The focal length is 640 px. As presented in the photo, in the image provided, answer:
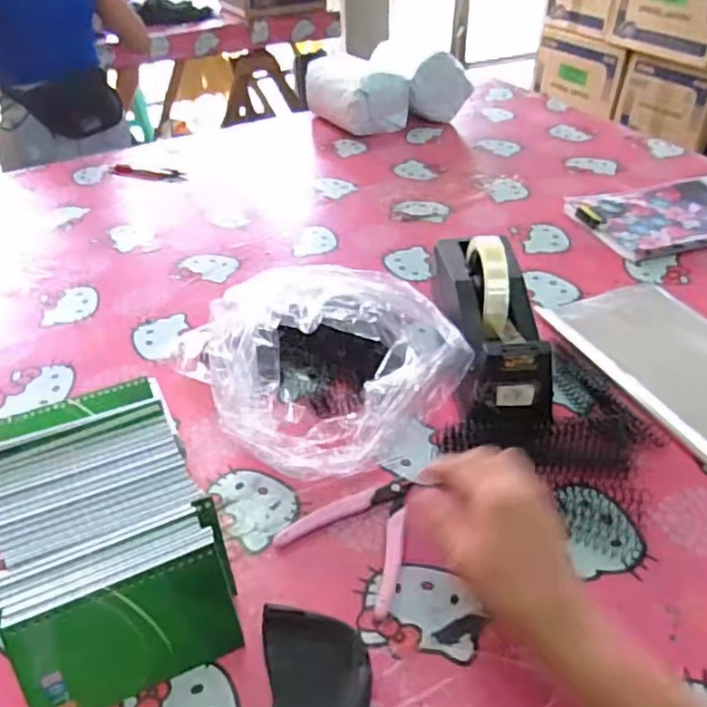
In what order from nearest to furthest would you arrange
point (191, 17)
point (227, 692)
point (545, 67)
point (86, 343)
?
point (227, 692) → point (86, 343) → point (191, 17) → point (545, 67)

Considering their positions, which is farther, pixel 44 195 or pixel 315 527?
pixel 44 195

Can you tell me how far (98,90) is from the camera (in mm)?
1546

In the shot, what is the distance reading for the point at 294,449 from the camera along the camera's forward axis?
1.769 feet

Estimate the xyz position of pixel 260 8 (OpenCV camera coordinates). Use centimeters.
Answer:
(-28.6, -105.7, 191.4)

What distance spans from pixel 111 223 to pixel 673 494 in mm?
770

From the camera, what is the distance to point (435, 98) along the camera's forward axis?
3.766 ft

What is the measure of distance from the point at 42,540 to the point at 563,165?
0.924 metres

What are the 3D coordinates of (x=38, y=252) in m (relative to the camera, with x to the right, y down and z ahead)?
(-0.436, -0.140, 0.849)

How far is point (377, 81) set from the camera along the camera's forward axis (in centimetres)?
107.0

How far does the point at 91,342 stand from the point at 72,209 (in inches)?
13.71

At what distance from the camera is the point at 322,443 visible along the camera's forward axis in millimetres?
538

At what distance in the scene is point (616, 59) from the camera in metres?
2.117

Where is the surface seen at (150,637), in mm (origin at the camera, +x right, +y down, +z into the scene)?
(-131, 182, 403)

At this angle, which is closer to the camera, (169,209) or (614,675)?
(614,675)

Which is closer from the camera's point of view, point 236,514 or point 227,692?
point 227,692

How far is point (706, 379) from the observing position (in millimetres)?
609

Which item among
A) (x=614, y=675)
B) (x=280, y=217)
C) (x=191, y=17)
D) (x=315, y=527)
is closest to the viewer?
(x=614, y=675)

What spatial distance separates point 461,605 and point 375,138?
2.923 ft

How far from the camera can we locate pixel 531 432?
1.801ft

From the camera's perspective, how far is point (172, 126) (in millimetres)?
2638

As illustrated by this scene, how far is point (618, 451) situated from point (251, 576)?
322 millimetres

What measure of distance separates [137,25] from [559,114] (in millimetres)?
1168
